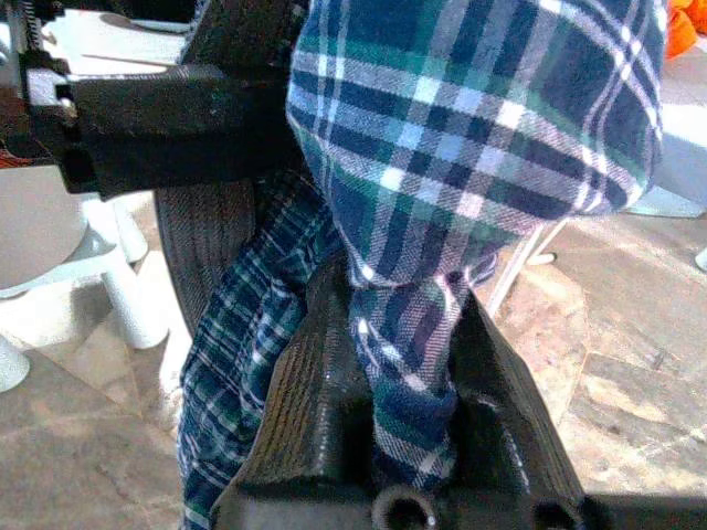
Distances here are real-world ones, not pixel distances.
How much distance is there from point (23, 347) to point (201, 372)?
3.126ft

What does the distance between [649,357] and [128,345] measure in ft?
3.70

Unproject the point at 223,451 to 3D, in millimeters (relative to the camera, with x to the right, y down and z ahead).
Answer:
(-33, 48, 111)

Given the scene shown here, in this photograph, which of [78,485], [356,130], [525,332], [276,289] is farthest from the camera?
[525,332]

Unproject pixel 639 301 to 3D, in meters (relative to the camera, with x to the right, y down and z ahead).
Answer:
(0.704, 0.109, 1.126)

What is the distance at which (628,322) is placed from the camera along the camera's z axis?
1082 mm

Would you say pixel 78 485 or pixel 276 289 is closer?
pixel 276 289

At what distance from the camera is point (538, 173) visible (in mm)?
59

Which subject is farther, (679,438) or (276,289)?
(679,438)

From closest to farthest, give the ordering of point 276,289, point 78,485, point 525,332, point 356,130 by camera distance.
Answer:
point 356,130, point 276,289, point 78,485, point 525,332

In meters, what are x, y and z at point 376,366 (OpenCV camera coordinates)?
(0.003, 0.014, 0.060)

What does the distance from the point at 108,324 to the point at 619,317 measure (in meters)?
1.16

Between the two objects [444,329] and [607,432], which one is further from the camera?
[607,432]

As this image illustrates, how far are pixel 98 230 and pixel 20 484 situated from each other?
1.465ft

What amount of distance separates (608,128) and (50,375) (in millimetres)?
1020

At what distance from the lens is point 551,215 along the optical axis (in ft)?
0.20

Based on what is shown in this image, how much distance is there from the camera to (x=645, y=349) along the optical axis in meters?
1.04

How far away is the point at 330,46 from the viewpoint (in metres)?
0.06

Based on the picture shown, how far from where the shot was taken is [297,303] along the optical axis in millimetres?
103

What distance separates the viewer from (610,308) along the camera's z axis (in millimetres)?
1103

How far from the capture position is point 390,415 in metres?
0.06

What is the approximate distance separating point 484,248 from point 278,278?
2.47 inches

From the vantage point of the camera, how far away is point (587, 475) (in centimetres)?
85.0
